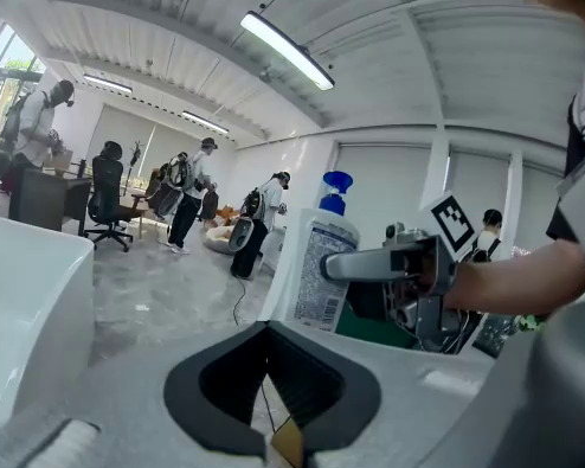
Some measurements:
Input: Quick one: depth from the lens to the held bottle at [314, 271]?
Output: Approximately 17.3 cm.
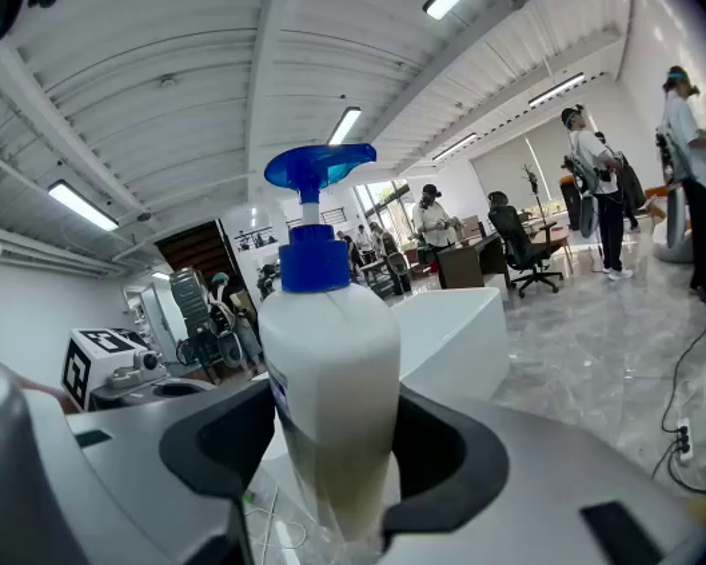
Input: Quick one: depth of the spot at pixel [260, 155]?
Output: Approximately 248.7 cm.
